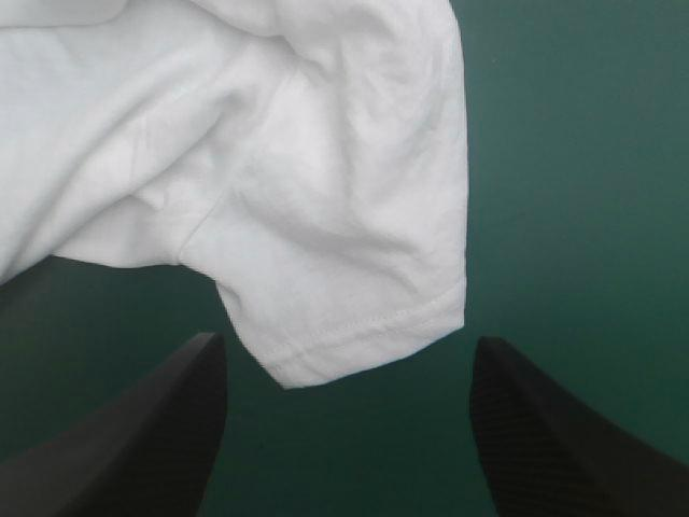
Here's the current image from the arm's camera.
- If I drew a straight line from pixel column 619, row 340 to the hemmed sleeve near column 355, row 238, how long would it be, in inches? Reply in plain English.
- The distance is about 4.6 in.
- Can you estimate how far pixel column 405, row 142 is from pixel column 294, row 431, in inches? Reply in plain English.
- Just about 5.2 in.
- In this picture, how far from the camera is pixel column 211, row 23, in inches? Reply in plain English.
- It's roughly 7.5 in from the lens.
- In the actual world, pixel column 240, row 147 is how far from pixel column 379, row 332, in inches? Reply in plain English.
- Close to 3.5 in.
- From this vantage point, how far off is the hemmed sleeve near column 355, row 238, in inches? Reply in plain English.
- 8.0 in, roughly.
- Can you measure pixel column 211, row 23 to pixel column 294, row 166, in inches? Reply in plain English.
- Roughly 2.3 in.
